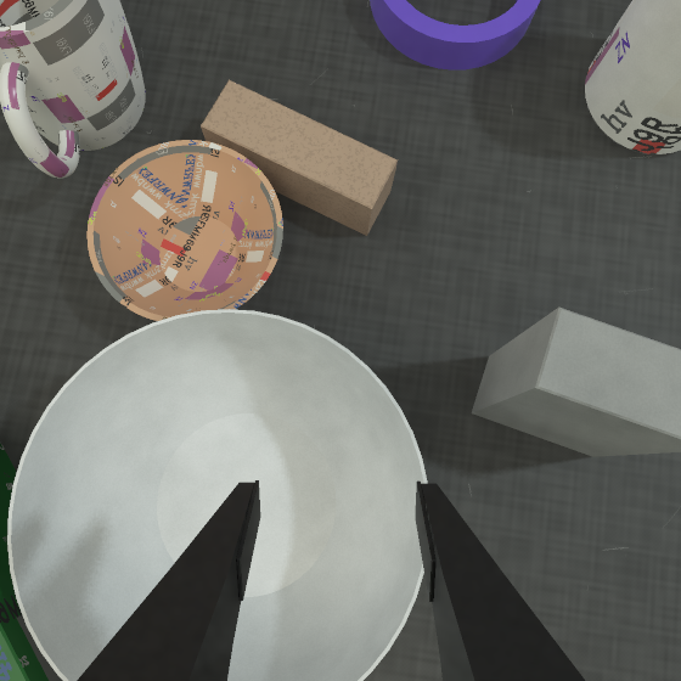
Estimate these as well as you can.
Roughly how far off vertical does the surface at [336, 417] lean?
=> 35 deg
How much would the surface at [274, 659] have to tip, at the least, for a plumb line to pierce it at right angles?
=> 63 deg
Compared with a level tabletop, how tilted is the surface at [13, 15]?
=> 86 deg
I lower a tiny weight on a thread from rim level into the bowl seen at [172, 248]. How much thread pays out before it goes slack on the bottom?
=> 34 mm
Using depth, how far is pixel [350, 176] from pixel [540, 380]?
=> 142 mm
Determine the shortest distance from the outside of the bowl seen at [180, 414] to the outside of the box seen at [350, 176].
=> 79 mm
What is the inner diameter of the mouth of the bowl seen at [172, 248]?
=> 86 mm
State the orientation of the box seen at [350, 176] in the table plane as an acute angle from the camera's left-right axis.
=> 27 deg
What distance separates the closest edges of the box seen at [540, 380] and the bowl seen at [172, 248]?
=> 114 mm
